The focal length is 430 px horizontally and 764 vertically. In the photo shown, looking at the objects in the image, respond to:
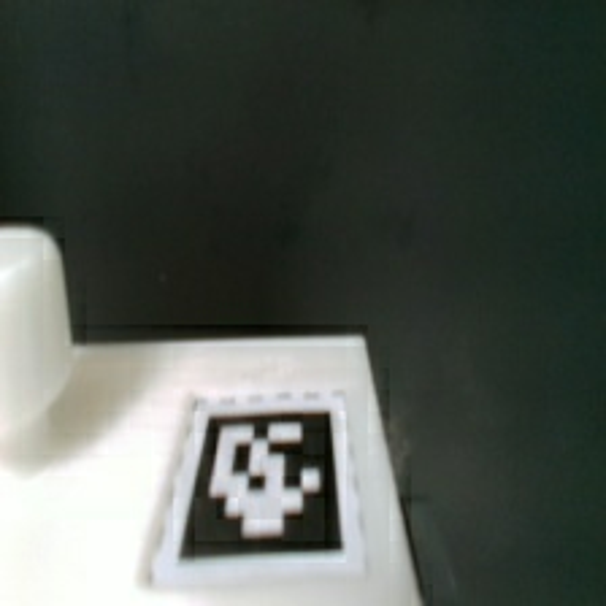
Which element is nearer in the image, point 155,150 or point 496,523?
point 155,150

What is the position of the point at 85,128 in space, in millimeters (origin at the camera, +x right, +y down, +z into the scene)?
(-64, -28, 125)

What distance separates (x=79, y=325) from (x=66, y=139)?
0.033m

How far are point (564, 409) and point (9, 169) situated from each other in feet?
0.592

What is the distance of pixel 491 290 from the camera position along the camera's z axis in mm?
136

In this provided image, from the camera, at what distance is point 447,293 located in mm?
136

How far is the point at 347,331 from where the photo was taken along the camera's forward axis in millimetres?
138

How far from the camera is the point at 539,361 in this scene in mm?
141

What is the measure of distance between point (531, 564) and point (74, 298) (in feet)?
0.541

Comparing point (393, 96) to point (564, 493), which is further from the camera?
point (564, 493)

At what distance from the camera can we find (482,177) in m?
0.129

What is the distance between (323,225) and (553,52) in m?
0.071

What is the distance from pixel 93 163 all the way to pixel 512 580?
16.3 centimetres

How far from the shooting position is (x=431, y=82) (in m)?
0.124

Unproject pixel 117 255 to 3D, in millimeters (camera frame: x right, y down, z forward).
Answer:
(-58, -7, 132)

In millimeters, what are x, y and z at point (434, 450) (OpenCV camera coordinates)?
(43, 29, 146)

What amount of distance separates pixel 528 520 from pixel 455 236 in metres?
0.067

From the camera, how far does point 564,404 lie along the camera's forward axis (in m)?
0.144

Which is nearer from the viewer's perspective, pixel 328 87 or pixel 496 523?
pixel 328 87

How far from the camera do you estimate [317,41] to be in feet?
0.397

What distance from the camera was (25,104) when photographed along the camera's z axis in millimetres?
123
